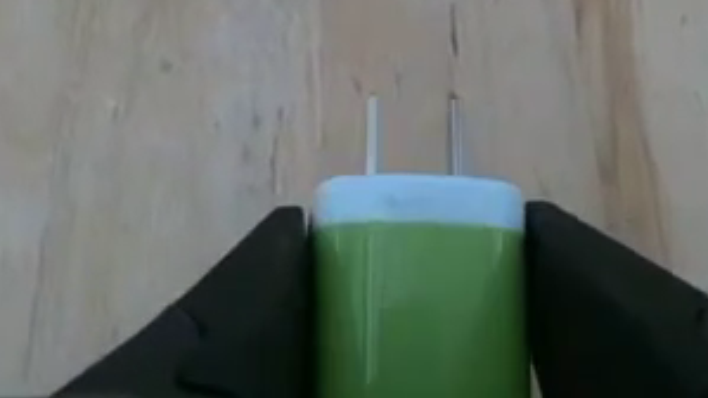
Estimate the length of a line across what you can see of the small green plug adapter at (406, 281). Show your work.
Real span ≈ 2.6 cm
Opposite edges: (317, 279), (525, 284)
Apparent span = √((525 - 317)² + (284 - 279)²) = 208 px
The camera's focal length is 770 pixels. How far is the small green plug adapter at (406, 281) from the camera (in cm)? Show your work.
Depth = focal length · real span / apparent span = 770 · 2.6 / 208 = 9.6 cm
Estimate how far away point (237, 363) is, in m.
0.06
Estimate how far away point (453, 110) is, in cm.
13.3
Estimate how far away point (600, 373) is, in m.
0.08
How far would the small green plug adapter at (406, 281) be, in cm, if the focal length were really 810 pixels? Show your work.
Depth = focal length · real span / apparent span = 810 · 2.6 / 208 = 10.1 cm
